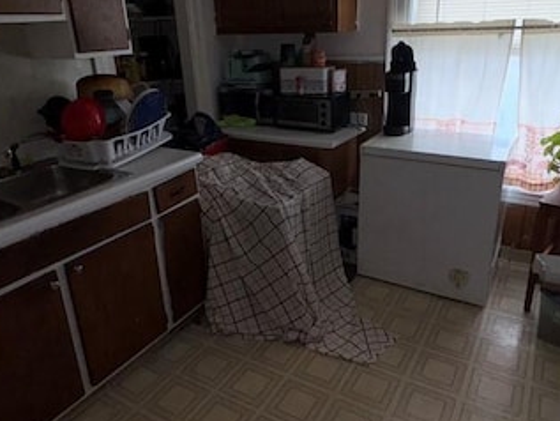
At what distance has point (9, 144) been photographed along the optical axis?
1880mm

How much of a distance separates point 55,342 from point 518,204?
2451mm

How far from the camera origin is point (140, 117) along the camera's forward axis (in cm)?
191

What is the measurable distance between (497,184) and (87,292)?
5.77ft

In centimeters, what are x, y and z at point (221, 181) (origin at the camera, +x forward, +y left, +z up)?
(210, 28, 15)

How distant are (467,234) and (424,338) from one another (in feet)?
1.75

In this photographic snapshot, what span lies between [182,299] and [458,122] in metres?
1.82

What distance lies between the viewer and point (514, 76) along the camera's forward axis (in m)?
2.34

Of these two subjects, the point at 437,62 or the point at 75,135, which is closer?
the point at 75,135

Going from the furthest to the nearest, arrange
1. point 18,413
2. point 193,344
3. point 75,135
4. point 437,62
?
point 437,62 > point 193,344 > point 75,135 > point 18,413

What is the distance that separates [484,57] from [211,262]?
183 cm

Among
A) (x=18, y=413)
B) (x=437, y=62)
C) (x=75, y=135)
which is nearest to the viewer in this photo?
(x=18, y=413)

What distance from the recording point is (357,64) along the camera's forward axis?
104 inches

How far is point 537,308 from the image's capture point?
2152mm

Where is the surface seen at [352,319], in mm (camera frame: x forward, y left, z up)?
(2151, -353, -521)

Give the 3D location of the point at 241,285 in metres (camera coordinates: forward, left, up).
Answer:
(2.08, 0.18, -0.35)

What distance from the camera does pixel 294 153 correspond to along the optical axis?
2455 mm

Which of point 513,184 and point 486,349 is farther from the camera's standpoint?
point 513,184

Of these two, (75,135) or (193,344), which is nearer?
(75,135)

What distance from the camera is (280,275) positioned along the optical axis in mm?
1999

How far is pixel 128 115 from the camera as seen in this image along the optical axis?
1.87 metres

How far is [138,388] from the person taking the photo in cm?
185

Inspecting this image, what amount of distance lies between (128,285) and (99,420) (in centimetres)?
51
